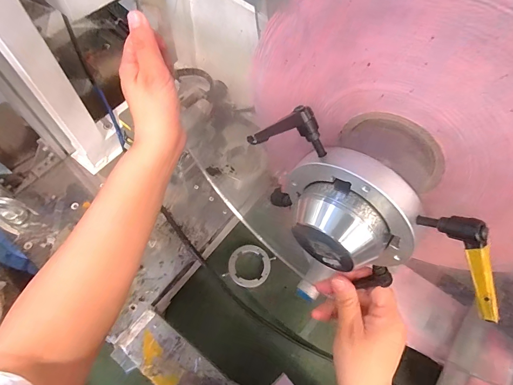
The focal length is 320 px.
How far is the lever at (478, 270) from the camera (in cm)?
18.3
